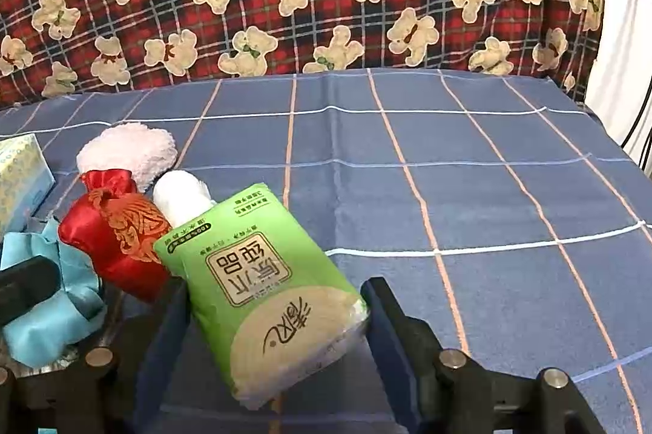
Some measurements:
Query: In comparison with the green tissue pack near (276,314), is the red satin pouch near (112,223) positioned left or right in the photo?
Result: Left
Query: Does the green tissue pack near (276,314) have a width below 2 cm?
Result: No
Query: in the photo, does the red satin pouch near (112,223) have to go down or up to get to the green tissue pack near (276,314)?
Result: Down
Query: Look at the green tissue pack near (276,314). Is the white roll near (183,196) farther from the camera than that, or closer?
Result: Farther
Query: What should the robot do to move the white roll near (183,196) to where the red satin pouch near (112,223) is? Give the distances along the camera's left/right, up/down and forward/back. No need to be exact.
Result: Left: 2 cm, down: 1 cm and back: 5 cm
